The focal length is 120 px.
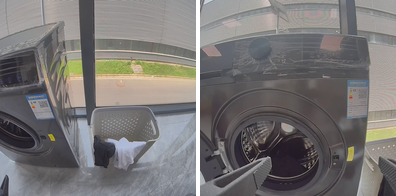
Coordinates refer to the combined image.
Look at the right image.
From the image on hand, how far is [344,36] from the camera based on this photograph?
0.254 m

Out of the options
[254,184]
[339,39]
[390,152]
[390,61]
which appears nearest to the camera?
[254,184]

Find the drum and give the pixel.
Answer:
(280, 152)

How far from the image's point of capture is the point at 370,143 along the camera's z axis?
576mm

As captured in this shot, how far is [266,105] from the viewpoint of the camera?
12.24 inches

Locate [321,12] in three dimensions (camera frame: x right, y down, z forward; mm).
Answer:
(157, -675, 772)

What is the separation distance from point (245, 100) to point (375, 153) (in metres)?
0.735

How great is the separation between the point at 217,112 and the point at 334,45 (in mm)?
384

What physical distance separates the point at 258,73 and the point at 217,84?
14.0cm

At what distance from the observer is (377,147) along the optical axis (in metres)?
0.567

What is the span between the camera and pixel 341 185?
33.8 centimetres

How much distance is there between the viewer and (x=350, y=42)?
0.256 metres

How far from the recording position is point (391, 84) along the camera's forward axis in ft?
2.466

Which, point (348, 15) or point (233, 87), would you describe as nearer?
point (233, 87)

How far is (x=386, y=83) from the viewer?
758 mm

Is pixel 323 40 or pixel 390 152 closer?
pixel 323 40

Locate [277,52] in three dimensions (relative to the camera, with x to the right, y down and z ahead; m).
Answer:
(-0.053, -0.112, 0.276)

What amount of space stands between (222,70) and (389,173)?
390mm
